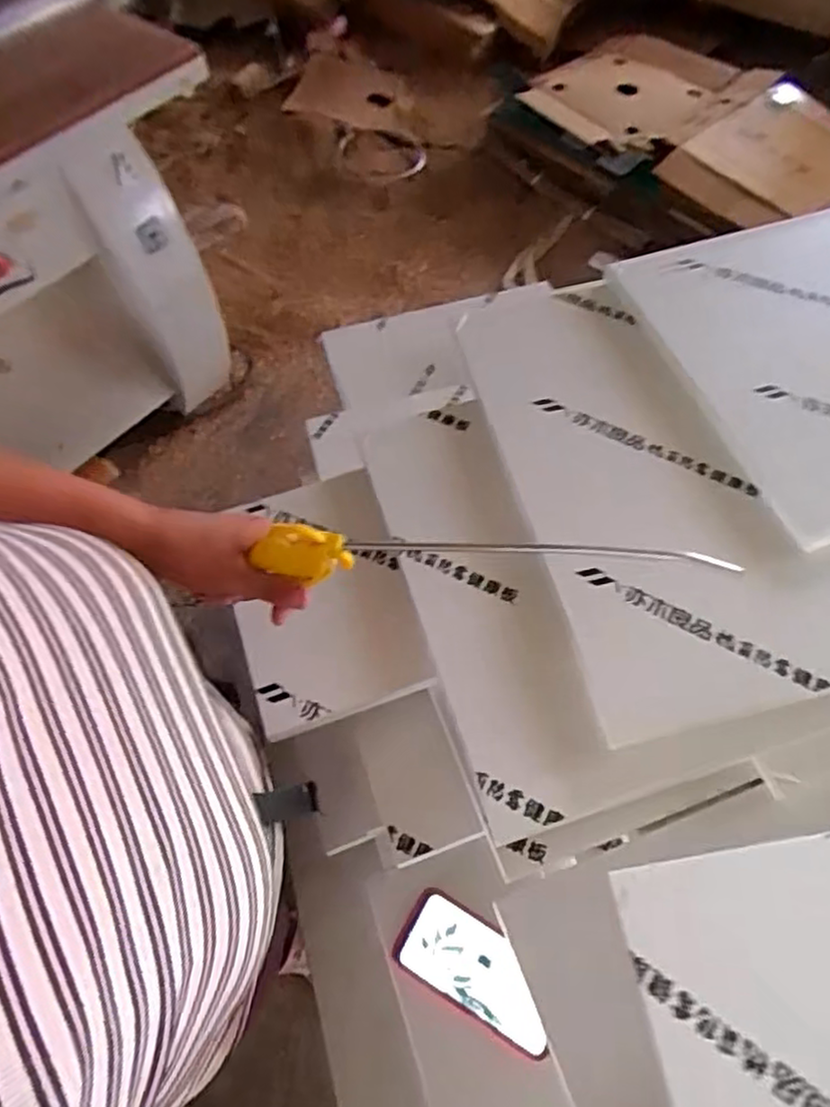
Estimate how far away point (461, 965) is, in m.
0.659
